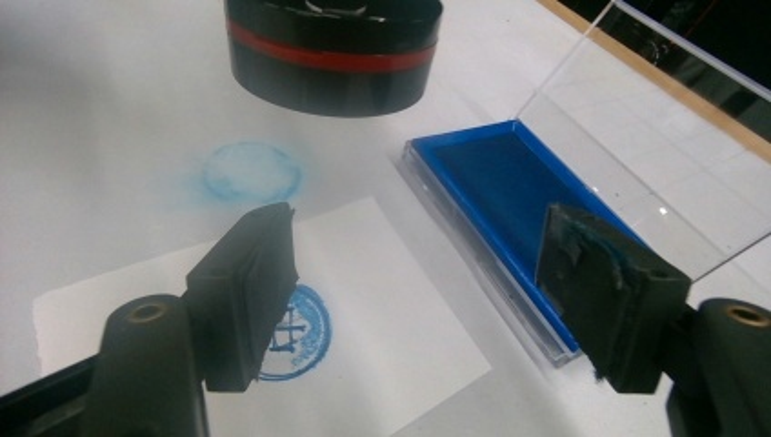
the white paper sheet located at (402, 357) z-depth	15.9 centimeters
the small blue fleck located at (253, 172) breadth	4.8 centimeters
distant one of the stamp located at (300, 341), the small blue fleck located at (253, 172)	The small blue fleck
